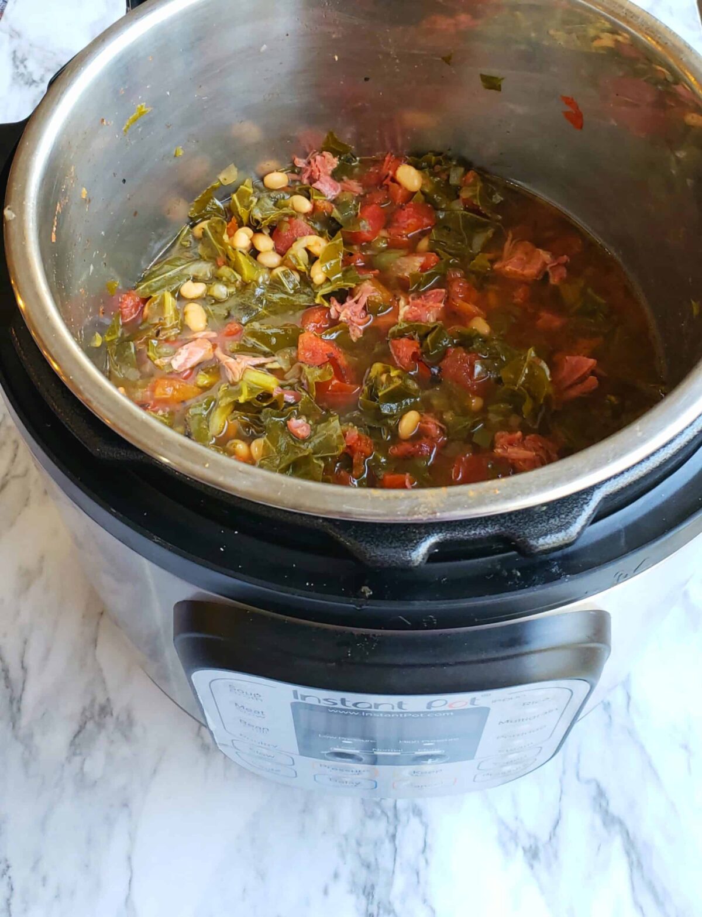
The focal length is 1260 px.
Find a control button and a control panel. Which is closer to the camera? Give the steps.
Control button: pixel (425, 783), depth ≈ 49.7 cm
Control panel: pixel (386, 734), depth ≈ 44.7 cm
Compare the depths: 44.7 < 49.7
Answer: control panel
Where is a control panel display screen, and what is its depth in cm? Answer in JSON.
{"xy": [389, 734], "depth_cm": 44.7}
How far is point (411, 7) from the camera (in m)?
0.59
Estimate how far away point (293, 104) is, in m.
0.63
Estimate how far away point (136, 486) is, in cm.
41.3
